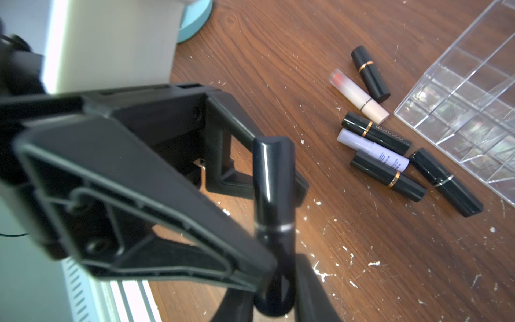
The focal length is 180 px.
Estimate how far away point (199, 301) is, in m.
0.235
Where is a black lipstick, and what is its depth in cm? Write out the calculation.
Position in the image: (275, 195)
Edge pixels: (254, 226), (295, 226)
Apparent span = 295 − 254 = 41 px
True span ≈ 2.0 cm
Distance from the camera = focal length × true span / apparent span = 180 × 2.0 / 41 = 8.8 cm
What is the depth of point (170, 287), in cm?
24.8
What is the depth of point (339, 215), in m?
0.228
